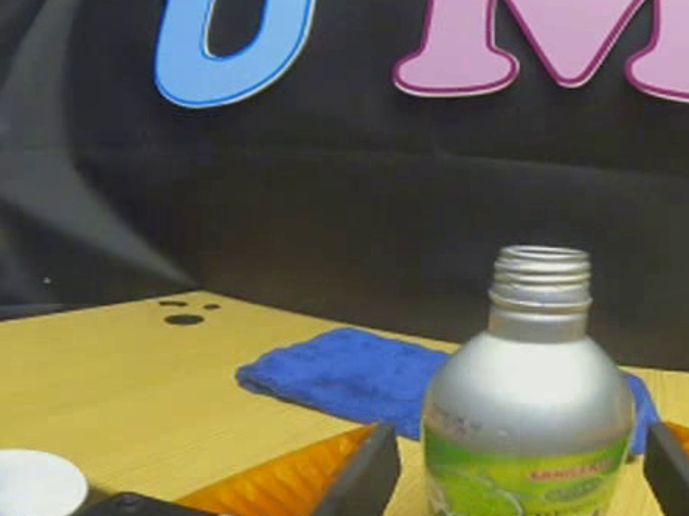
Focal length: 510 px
The point at (222,443) or the point at (342,344): which one is nearer the camera?
point at (222,443)
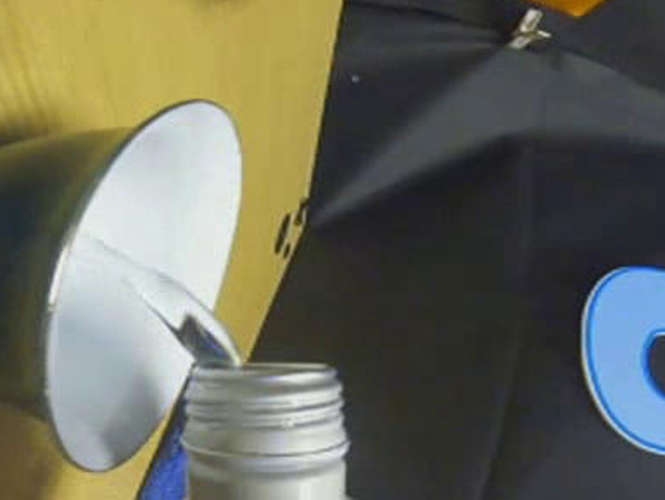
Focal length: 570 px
The point at (477,26) or the point at (415,433): which one is nearer the camera?
point at (415,433)
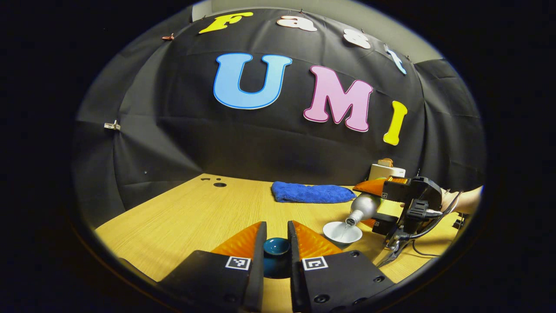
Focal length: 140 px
The teal teacup lid at (276,246) or the open teacup at (342,232): which one is nearer the camera?
teal teacup lid
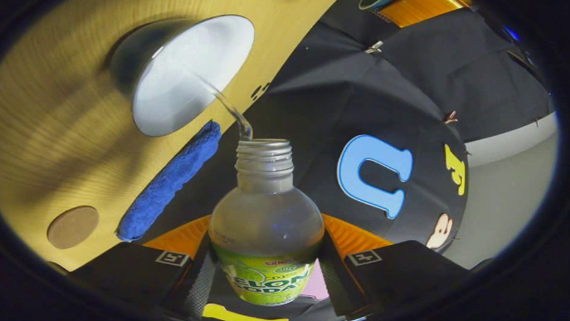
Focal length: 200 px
The point at (332,194) or the point at (299,282): which one is nearer the camera?
point at (299,282)
